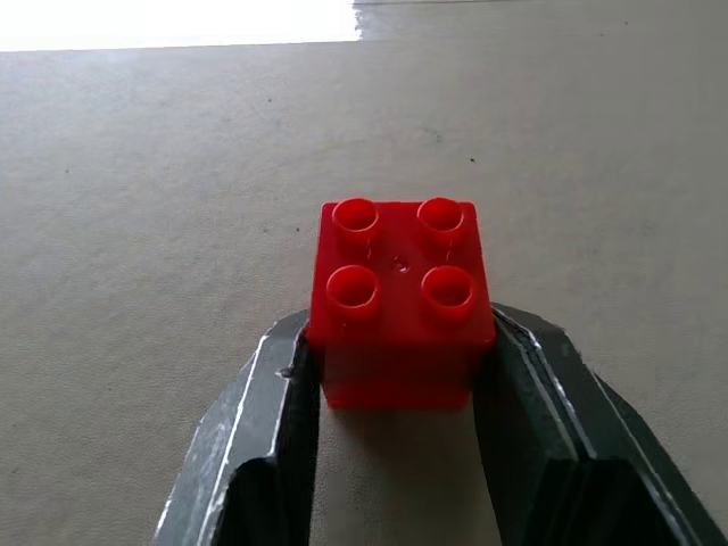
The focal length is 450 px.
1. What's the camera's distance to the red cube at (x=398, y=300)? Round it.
Somewhere near 8 cm.
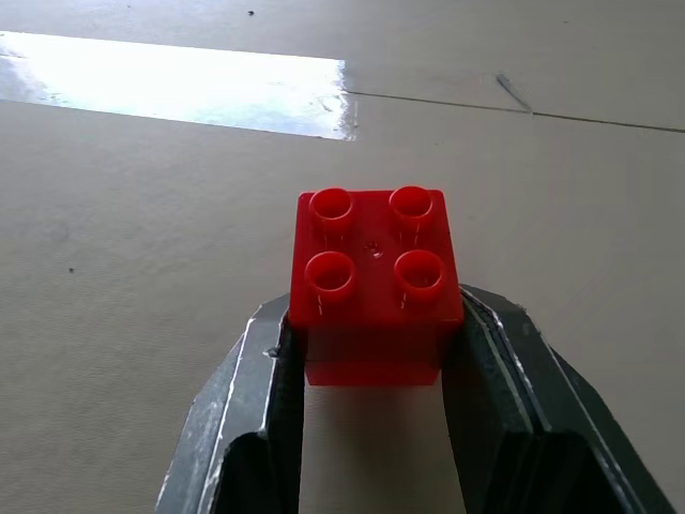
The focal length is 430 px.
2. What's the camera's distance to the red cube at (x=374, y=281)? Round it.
Somewhere near 8 cm.
